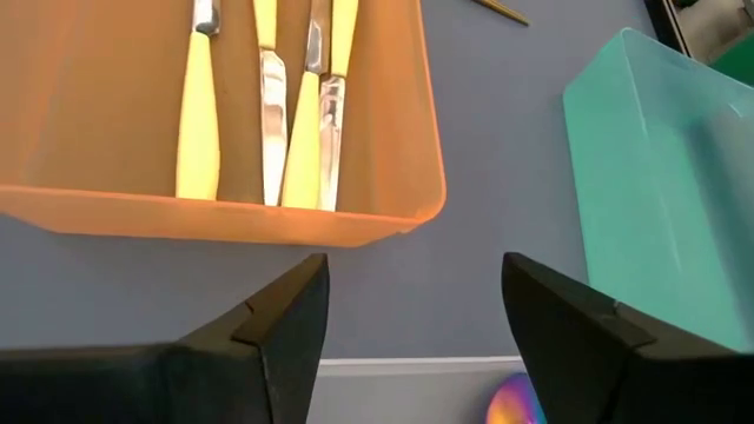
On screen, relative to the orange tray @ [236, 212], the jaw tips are lower.
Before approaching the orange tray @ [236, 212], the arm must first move 6 cm left and 1 cm up.
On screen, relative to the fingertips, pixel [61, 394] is lower.
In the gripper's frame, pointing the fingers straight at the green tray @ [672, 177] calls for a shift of 27 cm right and 4 cm down.
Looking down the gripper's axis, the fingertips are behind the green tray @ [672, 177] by 26 cm.
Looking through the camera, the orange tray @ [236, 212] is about 14 cm away.
